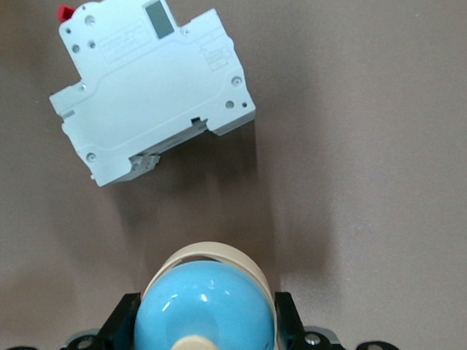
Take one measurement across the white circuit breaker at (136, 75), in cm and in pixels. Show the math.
True size ≈ 7.7 cm
Edges: (54, 111), (228, 36)
Apparent size = sqrt((228 - 54)^2 + (111 - 36)^2) = 189 px
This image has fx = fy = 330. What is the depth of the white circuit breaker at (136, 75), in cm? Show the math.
Depth = focal length * true size / apparent size = 330 * 7.7 / 189 = 13.4 cm
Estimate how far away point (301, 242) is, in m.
0.17
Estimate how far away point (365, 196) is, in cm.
16.3
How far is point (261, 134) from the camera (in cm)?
16.4
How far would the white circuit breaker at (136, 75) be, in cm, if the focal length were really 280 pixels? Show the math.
Depth = focal length * true size / apparent size = 280 * 7.7 / 189 = 11.4 cm
